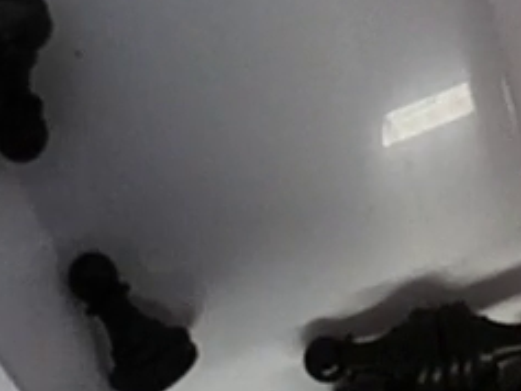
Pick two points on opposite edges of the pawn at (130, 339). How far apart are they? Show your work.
True span ≈ 2.5 cm
Endpoints: (67, 275), (174, 383)
Apparent span = √((174 - 67)² + (383 - 275)²) = 152 px
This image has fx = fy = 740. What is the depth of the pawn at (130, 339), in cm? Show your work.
Distance = focal length · true span / apparent span = 740 · 2.5 / 152 = 12.2 cm
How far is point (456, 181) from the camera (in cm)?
12.0
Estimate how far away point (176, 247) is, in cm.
11.7
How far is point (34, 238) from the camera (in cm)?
10.7
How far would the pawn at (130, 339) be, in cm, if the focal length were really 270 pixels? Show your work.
Distance = focal length · true span / apparent span = 270 · 2.5 / 152 = 4.4 cm
